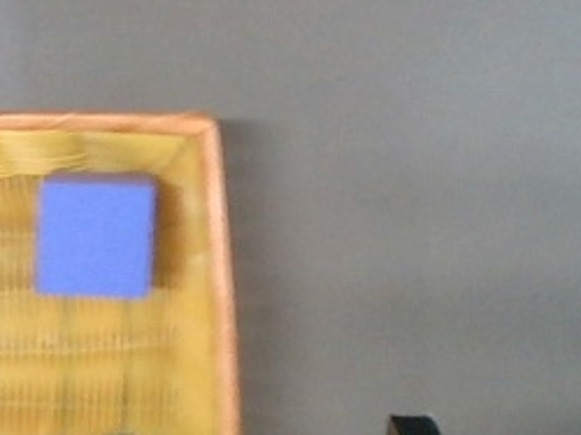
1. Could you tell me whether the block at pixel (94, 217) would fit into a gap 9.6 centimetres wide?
Yes
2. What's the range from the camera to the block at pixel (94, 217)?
474 millimetres
